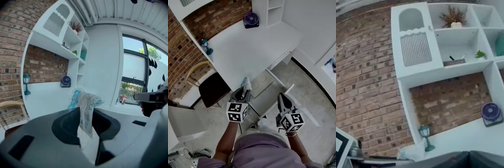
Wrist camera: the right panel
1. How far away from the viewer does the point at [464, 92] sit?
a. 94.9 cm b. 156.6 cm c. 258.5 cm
a
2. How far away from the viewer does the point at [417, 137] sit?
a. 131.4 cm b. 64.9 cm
b
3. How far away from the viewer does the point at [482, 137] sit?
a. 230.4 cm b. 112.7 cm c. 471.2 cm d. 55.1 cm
d
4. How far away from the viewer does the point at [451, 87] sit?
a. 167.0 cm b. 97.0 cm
b
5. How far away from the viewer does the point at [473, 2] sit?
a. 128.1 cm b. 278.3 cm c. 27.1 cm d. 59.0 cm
a
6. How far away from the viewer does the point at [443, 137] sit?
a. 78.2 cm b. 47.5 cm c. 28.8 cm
a
